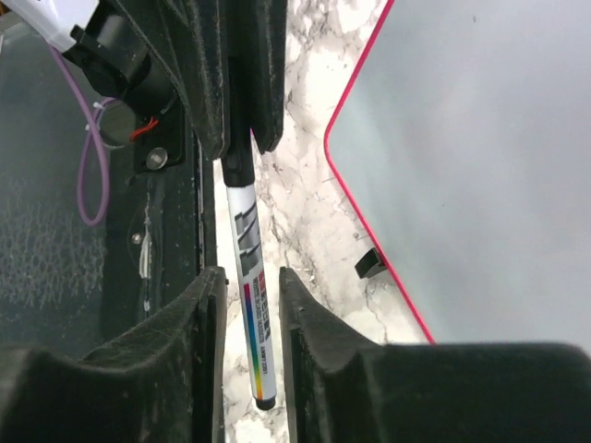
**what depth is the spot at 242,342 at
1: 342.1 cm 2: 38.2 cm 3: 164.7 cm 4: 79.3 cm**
2

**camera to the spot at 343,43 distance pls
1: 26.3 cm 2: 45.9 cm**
2

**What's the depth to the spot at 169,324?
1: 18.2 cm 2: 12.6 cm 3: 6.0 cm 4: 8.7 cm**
4

